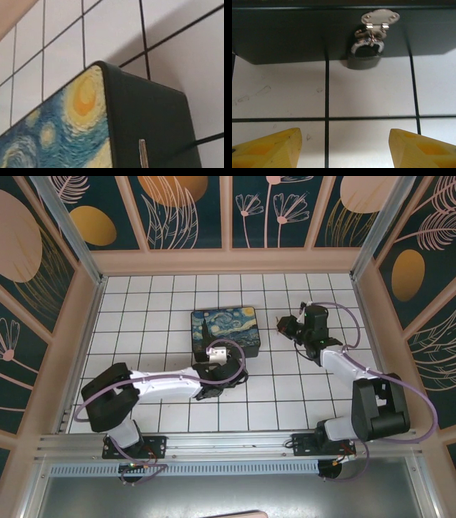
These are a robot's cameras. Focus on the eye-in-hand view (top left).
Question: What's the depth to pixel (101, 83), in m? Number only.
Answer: 0.208

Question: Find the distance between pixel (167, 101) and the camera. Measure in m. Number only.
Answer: 0.241

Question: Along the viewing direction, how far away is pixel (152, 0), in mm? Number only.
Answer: 324

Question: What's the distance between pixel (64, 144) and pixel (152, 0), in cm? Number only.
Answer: 17.3

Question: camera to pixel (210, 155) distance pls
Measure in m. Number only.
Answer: 0.231

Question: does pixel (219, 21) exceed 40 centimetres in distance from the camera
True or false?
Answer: false

